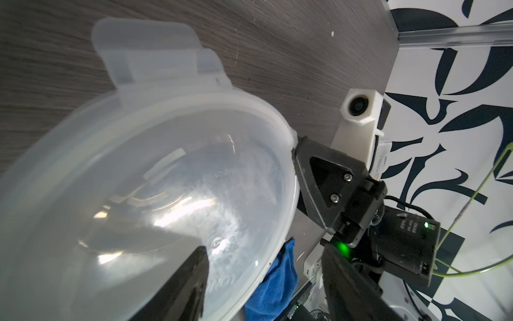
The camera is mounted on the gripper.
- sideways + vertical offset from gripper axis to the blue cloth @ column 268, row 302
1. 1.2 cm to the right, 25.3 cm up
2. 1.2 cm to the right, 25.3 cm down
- 2
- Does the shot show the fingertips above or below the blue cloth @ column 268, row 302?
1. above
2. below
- 1
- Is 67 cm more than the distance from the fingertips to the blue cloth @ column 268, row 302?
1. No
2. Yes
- 2
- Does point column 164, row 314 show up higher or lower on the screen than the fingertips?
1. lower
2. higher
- 1
